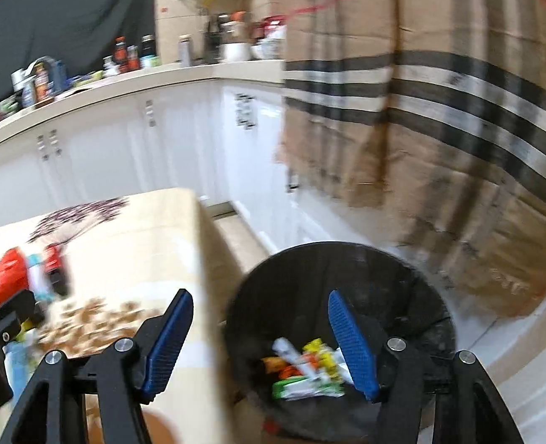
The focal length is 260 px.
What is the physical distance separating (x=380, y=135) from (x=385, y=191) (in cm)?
8.3

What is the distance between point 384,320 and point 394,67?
357 mm

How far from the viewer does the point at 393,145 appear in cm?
31.1

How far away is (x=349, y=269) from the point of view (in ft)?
1.187

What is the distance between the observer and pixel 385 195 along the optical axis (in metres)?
0.356

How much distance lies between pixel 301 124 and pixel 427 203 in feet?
0.960

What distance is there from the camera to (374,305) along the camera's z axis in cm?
35.5

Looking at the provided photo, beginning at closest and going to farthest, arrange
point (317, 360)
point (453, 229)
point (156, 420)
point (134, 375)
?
1. point (134, 375)
2. point (156, 420)
3. point (453, 229)
4. point (317, 360)

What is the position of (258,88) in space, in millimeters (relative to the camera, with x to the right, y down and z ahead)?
(-41, -403, 705)

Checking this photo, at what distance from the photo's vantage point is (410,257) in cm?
32.8

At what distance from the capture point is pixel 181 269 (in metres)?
0.220

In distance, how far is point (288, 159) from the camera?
57.0 cm

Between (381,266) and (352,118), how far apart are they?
0.219 meters

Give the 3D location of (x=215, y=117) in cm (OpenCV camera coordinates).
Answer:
(-25.0, -46.5, 106.9)

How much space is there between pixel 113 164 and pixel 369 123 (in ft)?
3.417

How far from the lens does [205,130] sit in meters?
1.081

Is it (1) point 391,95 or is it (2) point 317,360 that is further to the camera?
(2) point 317,360

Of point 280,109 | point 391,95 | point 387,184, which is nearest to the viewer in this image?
point 391,95

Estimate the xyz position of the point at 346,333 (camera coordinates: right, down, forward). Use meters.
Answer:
(0.029, 0.043, 0.091)

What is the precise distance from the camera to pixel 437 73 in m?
0.205

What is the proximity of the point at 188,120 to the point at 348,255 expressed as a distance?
0.946 metres

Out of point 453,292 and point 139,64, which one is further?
point 139,64

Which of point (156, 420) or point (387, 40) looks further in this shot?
point (387, 40)
